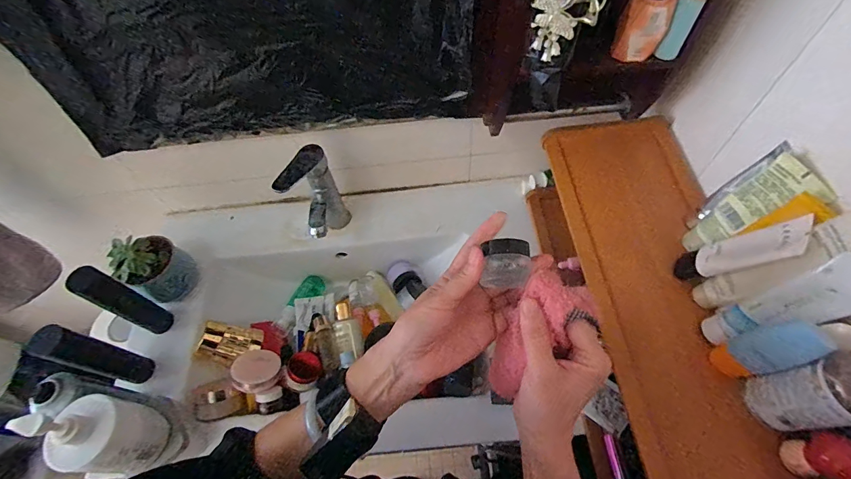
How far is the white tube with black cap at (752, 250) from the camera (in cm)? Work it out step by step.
Edge pixels: (673, 274), (811, 232)
Actual size ≈ 15.5 cm
Apparent size = √((811 − 673)² + (274 − 232)²) = 144 px
Focal length ≈ 400 px
Distance = focal length × actual size ÷ apparent size = 400 × 15.5 ÷ 144 = 43.1 cm
